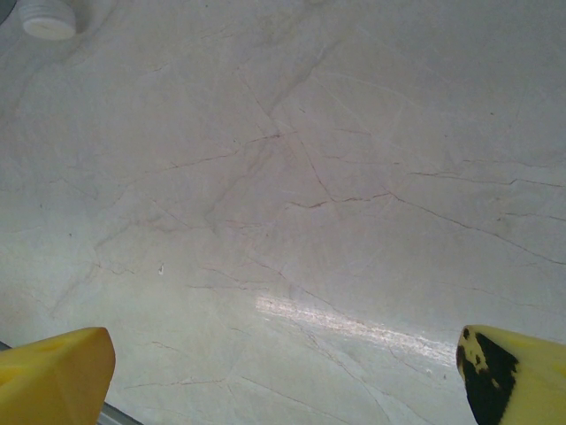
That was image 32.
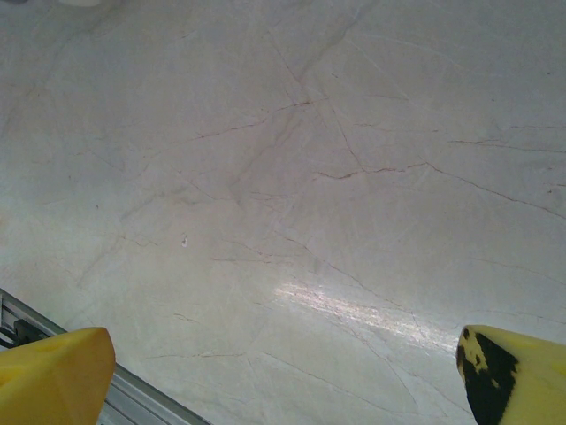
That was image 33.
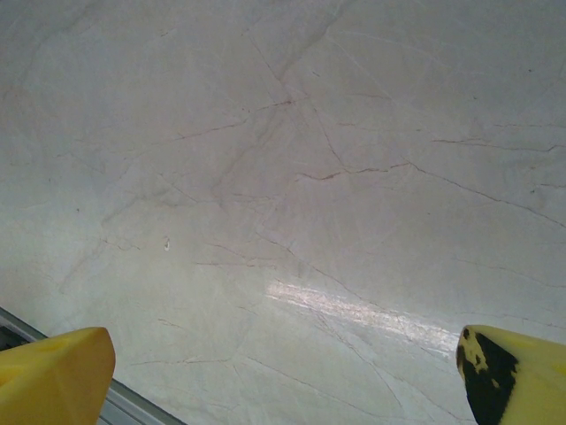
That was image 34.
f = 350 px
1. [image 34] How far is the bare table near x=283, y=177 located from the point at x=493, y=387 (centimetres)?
16.8
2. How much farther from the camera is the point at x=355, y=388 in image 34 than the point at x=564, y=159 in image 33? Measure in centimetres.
6.2
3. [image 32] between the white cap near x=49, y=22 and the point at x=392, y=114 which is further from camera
white cap near x=49, y=22
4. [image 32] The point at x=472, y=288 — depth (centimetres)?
18.6
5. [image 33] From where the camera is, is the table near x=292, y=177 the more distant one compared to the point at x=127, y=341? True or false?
False.
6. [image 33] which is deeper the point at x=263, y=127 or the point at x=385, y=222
point at x=263, y=127
